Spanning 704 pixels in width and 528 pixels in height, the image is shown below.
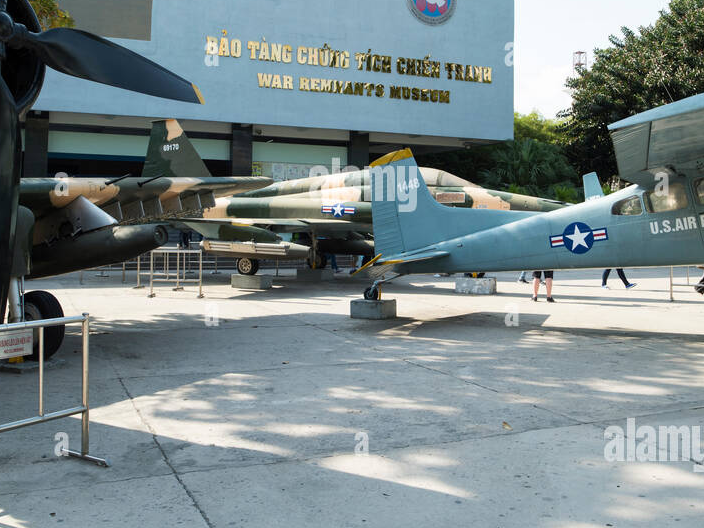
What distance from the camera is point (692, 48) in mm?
31017

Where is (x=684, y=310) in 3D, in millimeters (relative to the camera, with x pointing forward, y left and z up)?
(12281, -6191, -845)

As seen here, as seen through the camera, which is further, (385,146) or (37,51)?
(385,146)

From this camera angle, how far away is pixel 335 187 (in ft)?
59.7

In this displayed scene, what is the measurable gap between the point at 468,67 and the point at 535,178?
21.1 ft

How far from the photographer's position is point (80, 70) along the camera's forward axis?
4995 millimetres

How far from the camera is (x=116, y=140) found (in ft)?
95.6

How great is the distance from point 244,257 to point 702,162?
13283 mm

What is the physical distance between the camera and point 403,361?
7.58 metres

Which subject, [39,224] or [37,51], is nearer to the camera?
[37,51]

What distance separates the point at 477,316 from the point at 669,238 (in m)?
3.54

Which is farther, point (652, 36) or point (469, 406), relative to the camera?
point (652, 36)

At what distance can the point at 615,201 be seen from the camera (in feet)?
31.2

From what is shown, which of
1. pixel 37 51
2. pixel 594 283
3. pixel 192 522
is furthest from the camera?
pixel 594 283

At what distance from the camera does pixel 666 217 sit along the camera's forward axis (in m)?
9.02

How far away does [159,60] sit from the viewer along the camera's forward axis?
25.6 m

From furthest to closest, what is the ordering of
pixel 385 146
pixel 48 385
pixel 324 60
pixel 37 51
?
1. pixel 385 146
2. pixel 324 60
3. pixel 48 385
4. pixel 37 51

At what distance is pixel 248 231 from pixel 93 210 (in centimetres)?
904

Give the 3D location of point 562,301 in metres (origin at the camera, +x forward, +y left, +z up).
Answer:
(14.13, -4.50, -0.78)

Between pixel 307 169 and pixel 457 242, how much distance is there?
21.6 metres

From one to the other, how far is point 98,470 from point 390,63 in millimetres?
27755

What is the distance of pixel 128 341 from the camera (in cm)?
909

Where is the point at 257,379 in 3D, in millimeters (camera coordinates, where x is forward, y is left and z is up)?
(6709, 938, -1140)
